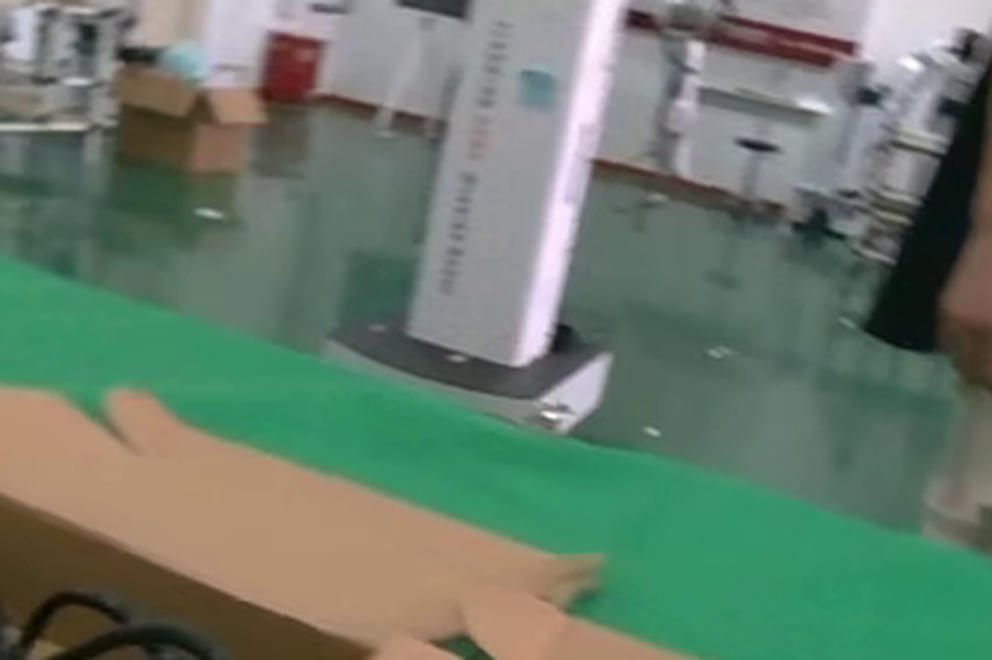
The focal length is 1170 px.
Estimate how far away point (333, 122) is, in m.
7.207
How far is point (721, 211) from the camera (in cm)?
665.2
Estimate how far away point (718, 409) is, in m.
3.583
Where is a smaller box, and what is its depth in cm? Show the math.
Pixel: (176, 125)
Edges: (122, 110), (250, 138)
Size in pixels = sqrt((250 - 122)^2 + (138 - 110)^2) = 131 px
True size: about 58.9 cm
Depth = focal length * true size / size in pixels = 1170 * 58.9 / 131 = 526.1 cm
